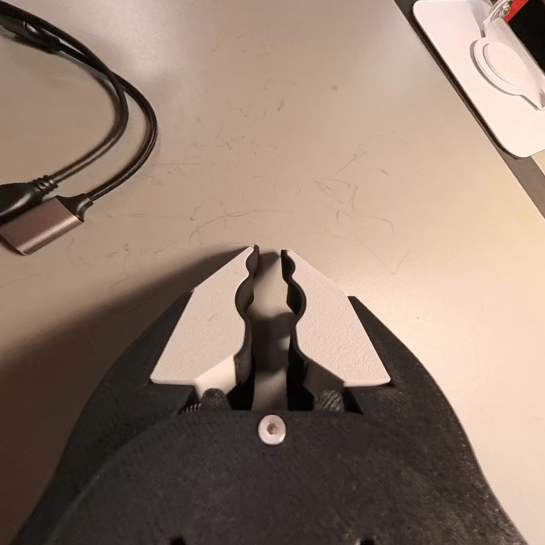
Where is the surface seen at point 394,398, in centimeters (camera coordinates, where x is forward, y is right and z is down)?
(6.1, 3.3, 3.4)

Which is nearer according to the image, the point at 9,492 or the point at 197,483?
the point at 197,483

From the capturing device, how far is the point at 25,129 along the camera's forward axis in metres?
0.140

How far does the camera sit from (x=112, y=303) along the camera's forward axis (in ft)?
0.420

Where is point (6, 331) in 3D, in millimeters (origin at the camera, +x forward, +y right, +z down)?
(114, -132, 29)

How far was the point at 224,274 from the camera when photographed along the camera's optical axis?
0.358ft

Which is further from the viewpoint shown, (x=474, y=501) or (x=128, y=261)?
(x=128, y=261)

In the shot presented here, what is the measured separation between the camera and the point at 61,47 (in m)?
0.151

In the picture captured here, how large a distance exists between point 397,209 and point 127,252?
0.673ft

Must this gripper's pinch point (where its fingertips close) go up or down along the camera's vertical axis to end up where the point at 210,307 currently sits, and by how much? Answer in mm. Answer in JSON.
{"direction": "down", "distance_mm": 27}

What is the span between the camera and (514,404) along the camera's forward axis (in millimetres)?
172

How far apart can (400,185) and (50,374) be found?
0.271m

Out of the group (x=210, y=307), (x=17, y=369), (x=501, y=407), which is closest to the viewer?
(x=210, y=307)

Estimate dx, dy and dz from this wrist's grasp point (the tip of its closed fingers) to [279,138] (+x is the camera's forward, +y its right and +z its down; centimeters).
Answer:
(3.0, 0.7, -9.4)

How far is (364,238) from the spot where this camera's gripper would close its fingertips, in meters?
0.079

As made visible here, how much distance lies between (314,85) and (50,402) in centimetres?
29.0

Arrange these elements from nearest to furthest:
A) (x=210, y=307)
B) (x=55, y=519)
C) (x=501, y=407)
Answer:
(x=55, y=519) → (x=210, y=307) → (x=501, y=407)

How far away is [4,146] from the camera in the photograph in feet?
0.441

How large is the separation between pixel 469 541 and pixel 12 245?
7.94 inches

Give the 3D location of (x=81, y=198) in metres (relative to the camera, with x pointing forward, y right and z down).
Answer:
(0.130, -0.108, -0.042)

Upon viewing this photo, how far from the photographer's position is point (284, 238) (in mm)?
163

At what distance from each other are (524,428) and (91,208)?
0.334 m

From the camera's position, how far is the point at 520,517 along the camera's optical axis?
5.97 inches

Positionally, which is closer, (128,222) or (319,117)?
(128,222)

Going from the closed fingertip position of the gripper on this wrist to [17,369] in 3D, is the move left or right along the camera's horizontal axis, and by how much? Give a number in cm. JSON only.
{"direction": "left", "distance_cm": 12.3}

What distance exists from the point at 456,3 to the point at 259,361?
50.0 centimetres

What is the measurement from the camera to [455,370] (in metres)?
0.168
